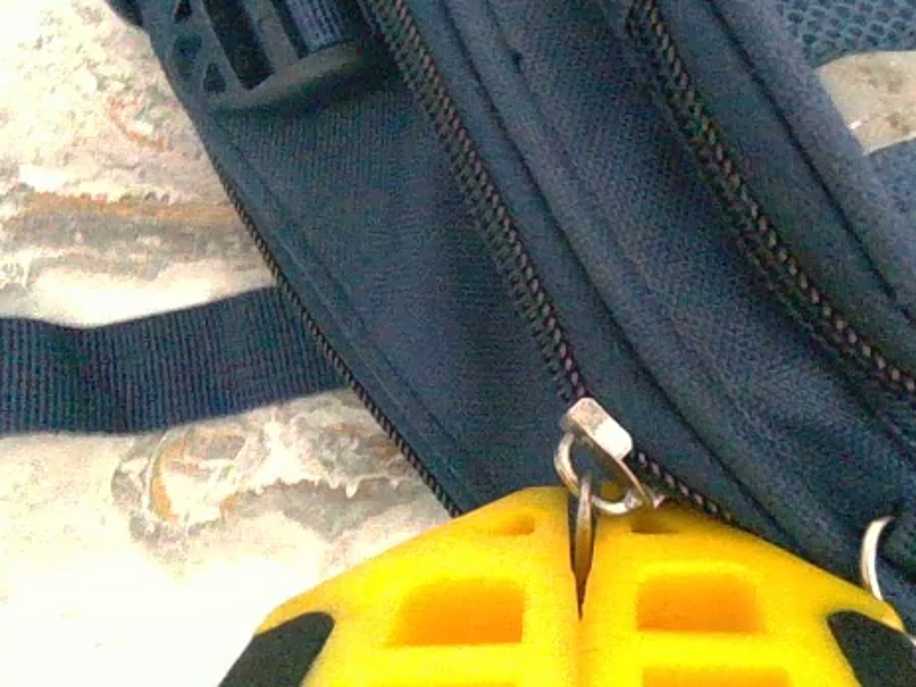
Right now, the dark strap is 111 millimeters from the gripper tips.
